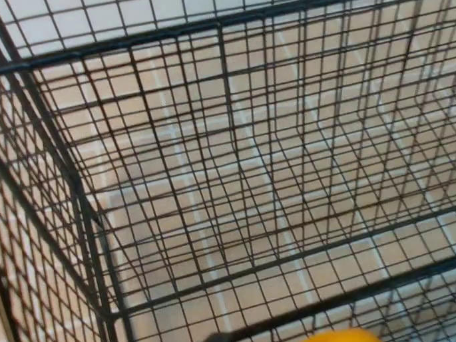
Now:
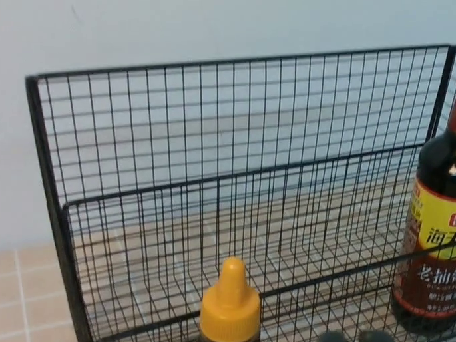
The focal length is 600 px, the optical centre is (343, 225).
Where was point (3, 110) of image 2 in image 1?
out of view
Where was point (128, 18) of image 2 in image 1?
out of view
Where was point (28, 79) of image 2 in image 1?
out of view
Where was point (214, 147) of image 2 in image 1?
out of view
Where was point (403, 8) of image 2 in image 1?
out of view
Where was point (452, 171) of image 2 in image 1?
out of view
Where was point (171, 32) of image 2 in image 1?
out of view
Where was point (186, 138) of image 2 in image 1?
out of view
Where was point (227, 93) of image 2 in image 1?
out of view
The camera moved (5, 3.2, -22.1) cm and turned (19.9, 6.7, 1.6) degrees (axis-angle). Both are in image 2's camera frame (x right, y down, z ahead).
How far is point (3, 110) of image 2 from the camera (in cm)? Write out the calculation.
In image 1: out of view, so can't triangulate
Estimated depth ≈ 52.1 cm
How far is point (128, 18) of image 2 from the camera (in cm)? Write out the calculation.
In image 1: out of view, so can't triangulate
Estimated depth ≈ 52.2 cm
